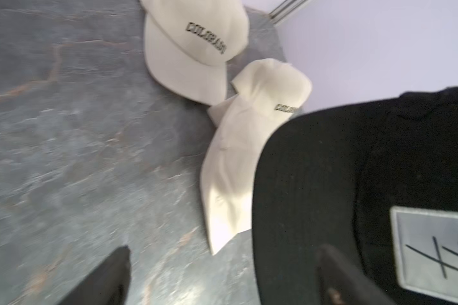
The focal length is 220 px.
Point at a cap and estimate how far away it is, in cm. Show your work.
Location: (195, 34)
Endpoints: (145, 8), (243, 48)
Apparent size = sqrt((243 - 145)^2 + (48 - 8)^2) = 106 px
Actual size ≈ 19.0 cm
Depth = focal length * actual size / apparent size = 220 * 19.0 / 106 = 39.4 cm
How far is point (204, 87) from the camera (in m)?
0.39
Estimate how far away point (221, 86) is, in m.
0.43
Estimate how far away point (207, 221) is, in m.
0.32
